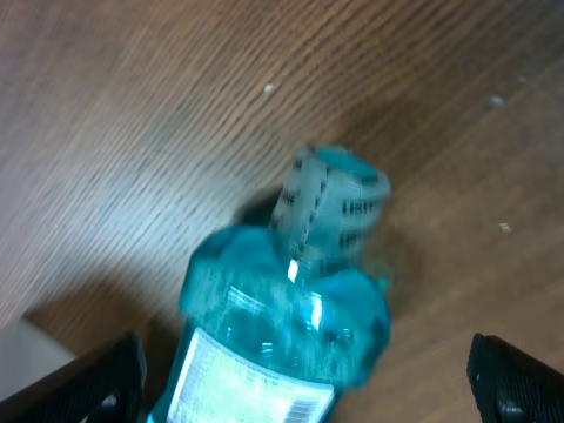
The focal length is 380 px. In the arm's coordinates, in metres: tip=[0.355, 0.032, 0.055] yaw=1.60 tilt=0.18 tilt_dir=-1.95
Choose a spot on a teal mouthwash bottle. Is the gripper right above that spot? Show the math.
Teal mouthwash bottle: at (283, 319)
Going straight down, the gripper lands at: (331, 286)
Offset right in the picture ≈ -0.015 m
Offset up in the picture ≈ -0.013 m
Picture right, in the arm's axes = (cos(yaw), sin(yaw)) = (cos(1.60), sin(1.60)) = (-0.029, 1.000)
Picture up, in the arm's axes = (-sin(yaw), cos(yaw)) = (-1.000, -0.029)
Move = offset right × picture right + offset up × picture up = -0.015 × (-0.029, 1.000) + (-0.013) × (-1.000, -0.029) = (0.013, -0.015) m
Target = tip + move = (0.355, 0.032) + (0.013, -0.015) = (0.368, 0.017) m
Length of the move = √(0.013² + (-0.015)²) = 0.01985 m
Lined up (within 0.02 m)? 0.01985 < 0.02, so yes
